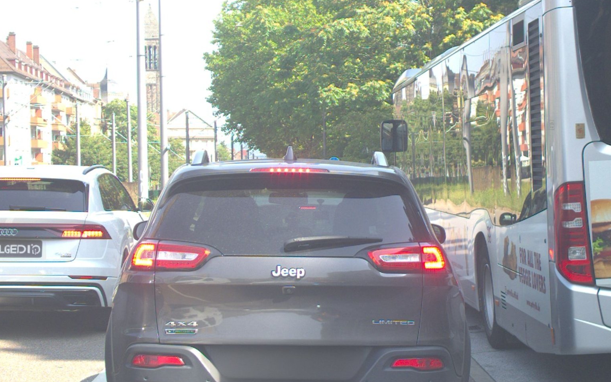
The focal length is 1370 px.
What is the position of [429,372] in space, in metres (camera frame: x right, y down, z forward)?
(0.58, 0.84, 6.38)

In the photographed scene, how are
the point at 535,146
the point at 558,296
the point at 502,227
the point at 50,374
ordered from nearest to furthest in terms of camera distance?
1. the point at 558,296
2. the point at 535,146
3. the point at 50,374
4. the point at 502,227

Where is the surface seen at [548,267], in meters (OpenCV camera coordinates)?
(1.70, 0.53, 9.56)

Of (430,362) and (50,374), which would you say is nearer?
(430,362)

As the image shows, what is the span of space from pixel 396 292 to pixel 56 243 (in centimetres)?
700

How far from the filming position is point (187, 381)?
6.26 meters

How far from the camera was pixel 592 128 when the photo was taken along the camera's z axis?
8.74 metres

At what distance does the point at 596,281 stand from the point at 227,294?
335 centimetres

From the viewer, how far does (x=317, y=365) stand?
6411mm

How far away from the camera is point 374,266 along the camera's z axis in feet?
20.4

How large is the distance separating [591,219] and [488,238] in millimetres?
3768

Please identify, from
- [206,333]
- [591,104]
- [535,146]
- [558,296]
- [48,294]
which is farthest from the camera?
[48,294]

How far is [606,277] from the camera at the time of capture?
28.8 feet

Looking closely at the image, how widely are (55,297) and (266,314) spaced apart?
6.70 meters

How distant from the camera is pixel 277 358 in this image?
641 centimetres

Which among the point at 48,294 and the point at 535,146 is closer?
the point at 535,146

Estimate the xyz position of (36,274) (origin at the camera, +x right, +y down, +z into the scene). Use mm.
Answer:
(-2497, 772, 12653)

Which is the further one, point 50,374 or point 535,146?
point 50,374

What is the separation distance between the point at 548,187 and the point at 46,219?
17.1 feet

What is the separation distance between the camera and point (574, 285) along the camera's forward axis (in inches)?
347

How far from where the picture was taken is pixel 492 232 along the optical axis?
12203mm

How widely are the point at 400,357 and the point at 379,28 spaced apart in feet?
186

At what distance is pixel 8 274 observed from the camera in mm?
12702
